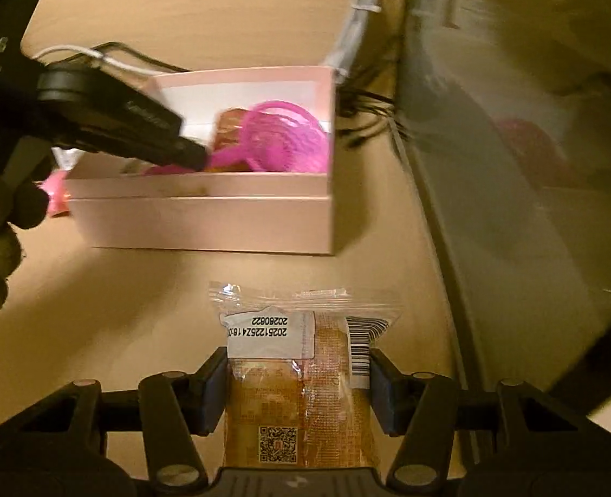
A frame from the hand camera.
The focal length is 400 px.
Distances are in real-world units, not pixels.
Euclidean point 101,201–point 236,265 - 10.6 cm
point 236,265 distance to camera - 27.4 cm
Euclidean distance point 162,95 to point 154,278 - 23.0 cm
range to point 66,317 - 23.4 cm
point 154,278 camera depth - 26.3 cm
